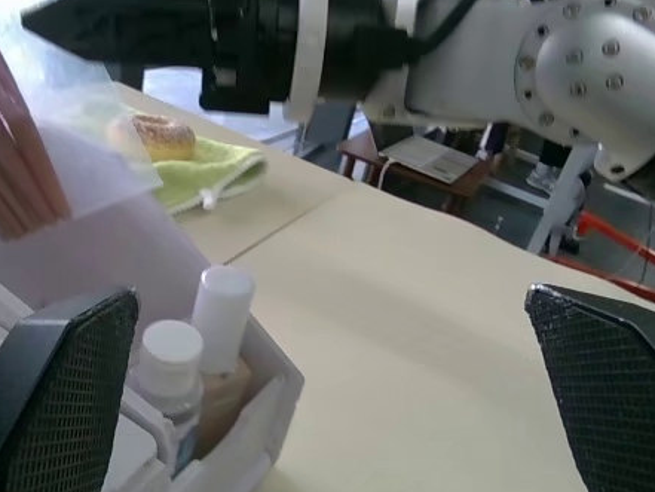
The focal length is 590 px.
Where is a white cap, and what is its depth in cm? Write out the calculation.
Position in the image: (225, 296)
Edges: (207, 372), (231, 267)
Size in pixels = √((231 − 207)² + (372 − 267)²) = 108 px
Physical size ≈ 4.7 cm
Distance = focal length × physical size ÷ size in pixels = 590 × 4.7 ÷ 108 = 25.7 cm
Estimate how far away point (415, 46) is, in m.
0.239
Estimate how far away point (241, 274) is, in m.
0.251
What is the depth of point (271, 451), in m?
0.295
